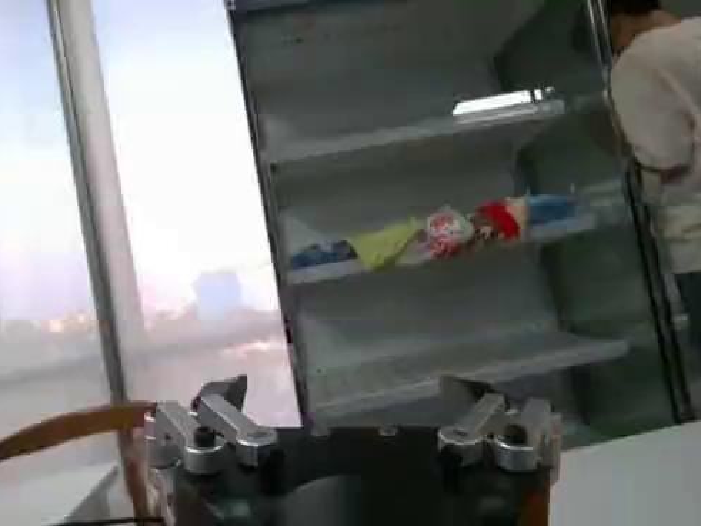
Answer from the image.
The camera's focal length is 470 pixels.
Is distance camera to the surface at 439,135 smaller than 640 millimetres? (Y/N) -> N
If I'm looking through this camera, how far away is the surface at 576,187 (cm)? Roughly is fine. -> 149 centimetres
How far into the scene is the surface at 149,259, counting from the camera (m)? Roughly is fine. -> 1.77 metres
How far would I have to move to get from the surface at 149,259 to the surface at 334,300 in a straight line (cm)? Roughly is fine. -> 75 centimetres
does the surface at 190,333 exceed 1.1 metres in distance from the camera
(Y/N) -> Y
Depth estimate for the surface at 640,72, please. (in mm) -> 1202 millimetres
